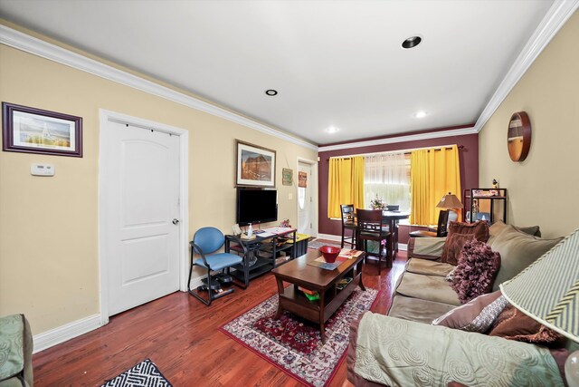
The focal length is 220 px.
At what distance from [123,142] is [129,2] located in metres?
1.30

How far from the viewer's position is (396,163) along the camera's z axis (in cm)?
480

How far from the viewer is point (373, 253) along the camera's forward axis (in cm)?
400

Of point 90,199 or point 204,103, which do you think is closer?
point 90,199

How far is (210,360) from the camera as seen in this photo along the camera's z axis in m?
1.68

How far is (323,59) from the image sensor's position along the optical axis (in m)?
2.12

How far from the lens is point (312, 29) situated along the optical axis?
172 cm

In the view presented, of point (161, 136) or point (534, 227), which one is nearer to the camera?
point (534, 227)

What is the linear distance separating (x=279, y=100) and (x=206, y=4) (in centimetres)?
160

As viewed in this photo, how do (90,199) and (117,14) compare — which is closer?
(117,14)

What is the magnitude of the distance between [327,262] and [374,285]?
112 cm

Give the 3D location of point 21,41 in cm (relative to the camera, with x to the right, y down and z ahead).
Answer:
(-204, -116, 167)

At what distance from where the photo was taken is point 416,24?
5.46ft

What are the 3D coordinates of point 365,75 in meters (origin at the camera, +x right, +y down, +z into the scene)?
(0.83, -1.28, 2.39)

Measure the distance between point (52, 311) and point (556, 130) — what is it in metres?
4.14

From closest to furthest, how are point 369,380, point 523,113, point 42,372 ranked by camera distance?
point 369,380, point 42,372, point 523,113

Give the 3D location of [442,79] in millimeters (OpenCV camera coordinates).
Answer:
(1704, -1267, 2443)

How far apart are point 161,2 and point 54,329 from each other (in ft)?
8.86

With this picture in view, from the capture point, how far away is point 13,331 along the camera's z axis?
1.05 meters

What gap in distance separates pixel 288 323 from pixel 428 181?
3893mm

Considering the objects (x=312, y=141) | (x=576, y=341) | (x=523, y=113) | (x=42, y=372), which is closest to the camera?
(x=576, y=341)

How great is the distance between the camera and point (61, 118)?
1.88m

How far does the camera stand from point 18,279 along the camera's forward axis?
170 centimetres
